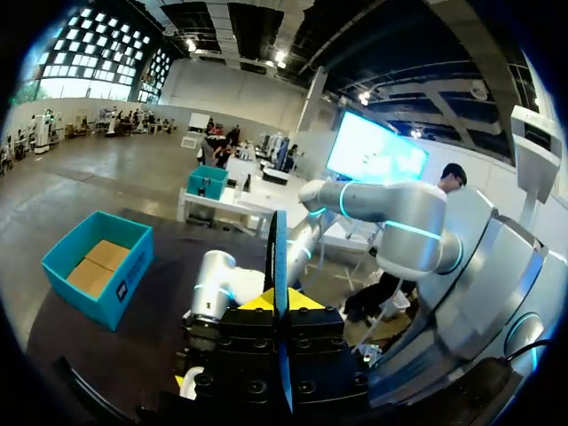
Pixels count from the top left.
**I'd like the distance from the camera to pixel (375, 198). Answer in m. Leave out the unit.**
0.363

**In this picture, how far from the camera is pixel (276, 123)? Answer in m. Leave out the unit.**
6.333

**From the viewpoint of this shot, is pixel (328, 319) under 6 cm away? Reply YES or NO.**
NO

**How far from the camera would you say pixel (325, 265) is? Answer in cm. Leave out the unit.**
244.5

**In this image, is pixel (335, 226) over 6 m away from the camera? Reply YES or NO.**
NO

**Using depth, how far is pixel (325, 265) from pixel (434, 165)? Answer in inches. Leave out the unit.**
87.9

